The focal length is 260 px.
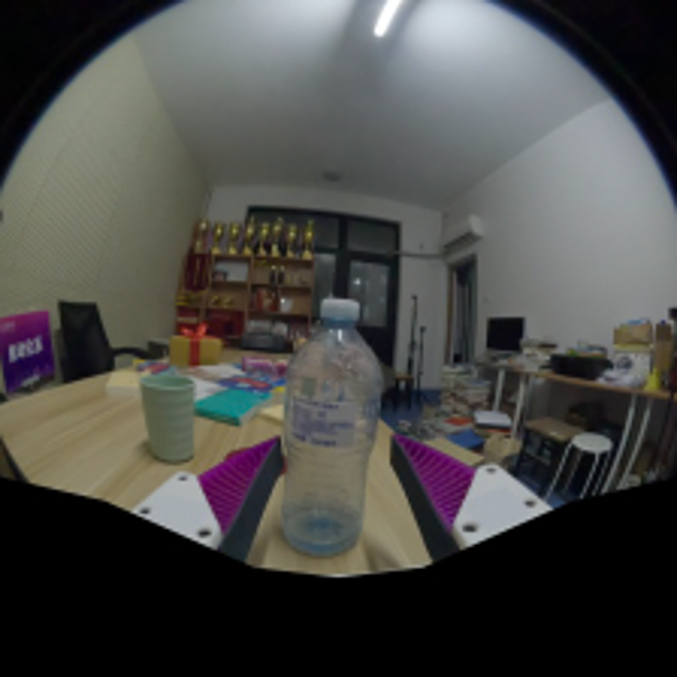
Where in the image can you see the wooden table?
[92,454]

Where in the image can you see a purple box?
(25, 355)

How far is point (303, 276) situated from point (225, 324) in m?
1.202

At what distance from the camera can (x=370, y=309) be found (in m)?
3.842

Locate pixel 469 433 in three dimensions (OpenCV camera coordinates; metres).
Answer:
(0.985, 0.734, 1.735)

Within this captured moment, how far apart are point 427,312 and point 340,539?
13.620ft

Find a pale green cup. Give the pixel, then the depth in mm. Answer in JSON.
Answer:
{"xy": [167, 415], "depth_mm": 255}

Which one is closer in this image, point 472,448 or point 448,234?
point 472,448

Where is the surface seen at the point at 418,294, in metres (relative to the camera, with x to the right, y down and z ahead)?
(1.230, -0.665, 3.992)

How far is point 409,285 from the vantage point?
3952 mm

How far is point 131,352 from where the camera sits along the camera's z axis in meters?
1.302

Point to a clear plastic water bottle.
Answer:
(333, 379)

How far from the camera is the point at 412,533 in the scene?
0.195 m

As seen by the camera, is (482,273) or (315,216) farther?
(315,216)

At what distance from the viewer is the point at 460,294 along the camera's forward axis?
3856mm

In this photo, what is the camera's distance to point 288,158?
8.797 ft

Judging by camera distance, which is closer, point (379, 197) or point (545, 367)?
point (545, 367)

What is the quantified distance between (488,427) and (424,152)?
2929 mm

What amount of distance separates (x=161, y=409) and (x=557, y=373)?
2.081 meters

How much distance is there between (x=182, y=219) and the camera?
259.4cm

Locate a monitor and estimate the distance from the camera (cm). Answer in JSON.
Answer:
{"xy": [506, 333], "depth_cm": 242.9}

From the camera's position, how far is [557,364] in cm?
135.3
